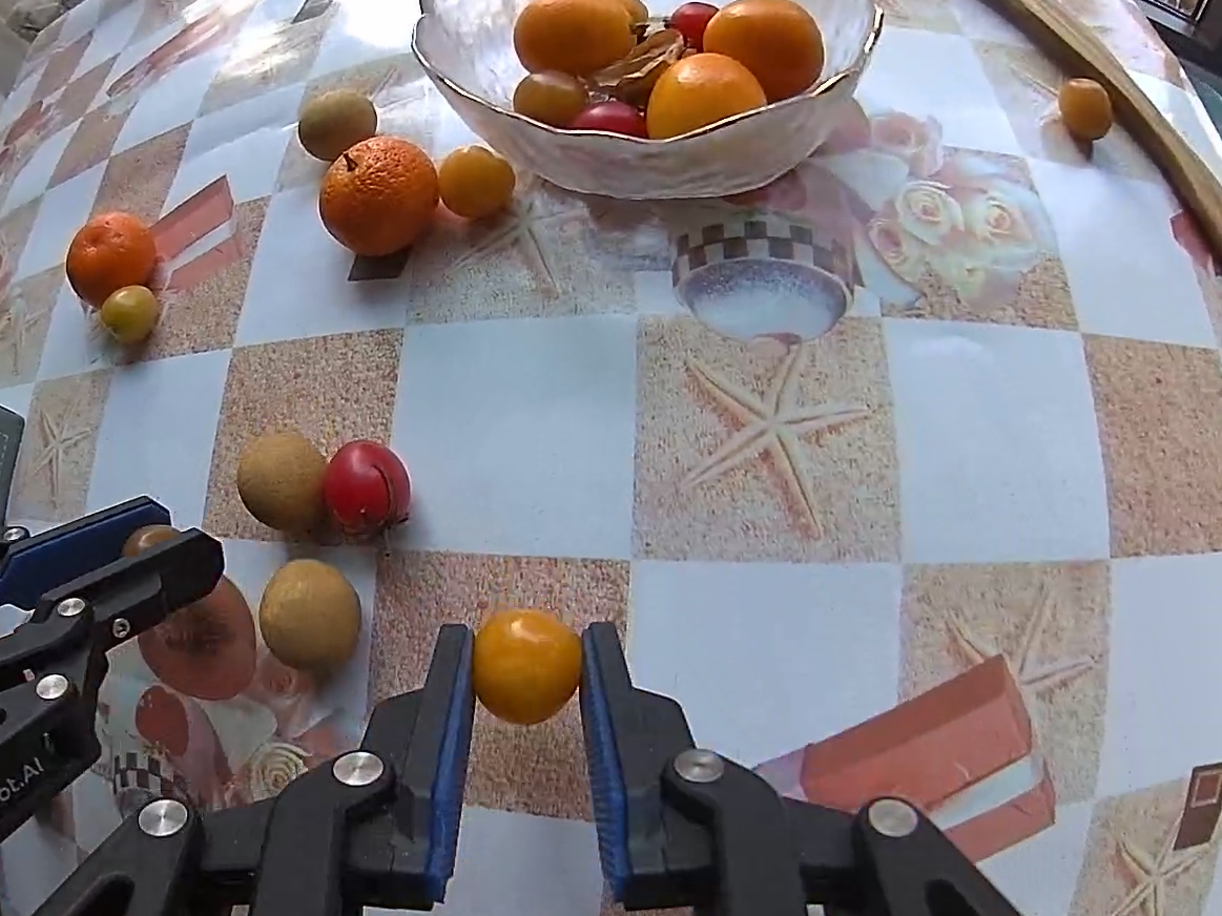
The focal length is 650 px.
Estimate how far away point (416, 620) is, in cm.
16.2
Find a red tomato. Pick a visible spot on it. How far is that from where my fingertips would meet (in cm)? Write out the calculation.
Where the fingertips would meet: at (528, 661), depth ≈ 12.9 cm
Red tomato: at (367, 483), depth ≈ 15.2 cm
Ahead = object depth - fingertip depth = 15.2 - 12.9 = 2.3 cm
Right of the fingertips ≈ -3.8 cm
Down from the fingertips ≈ -3.6 cm
Straight-line distance = sqrt(ahead^2 + right^2 + down^2) = sqrt(2.3^2 + (-3.8)^2 + (-3.6)^2) = 5.7 cm
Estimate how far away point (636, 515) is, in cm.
15.3
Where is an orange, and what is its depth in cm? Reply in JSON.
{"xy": [769, 34], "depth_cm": 13.6}
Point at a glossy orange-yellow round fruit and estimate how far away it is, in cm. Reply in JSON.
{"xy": [524, 668], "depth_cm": 10.8}
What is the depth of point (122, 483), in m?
0.202
